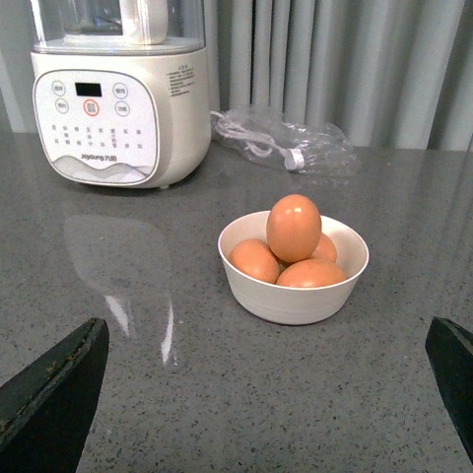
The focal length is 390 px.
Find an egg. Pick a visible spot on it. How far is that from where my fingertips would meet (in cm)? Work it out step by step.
Where the fingertips would meet: at (259, 329), depth: about 10.0 cm
Egg: at (294, 221), depth: about 29.2 cm
Ahead = object depth - fingertip depth = 29.2 - 10.0 = 19.2 cm
Right of the fingertips: about 4.1 cm
Down from the fingertips: about -3.8 cm
Straight-line distance = sqrt(ahead^2 + right^2 + down^2) = sqrt(19.2^2 + 4.1^2 + (-3.8)^2) = 20.0 cm
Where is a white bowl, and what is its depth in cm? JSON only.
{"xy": [292, 305], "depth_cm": 28.1}
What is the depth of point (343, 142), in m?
0.580
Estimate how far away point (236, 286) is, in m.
0.300
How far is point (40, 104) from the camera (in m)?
0.447
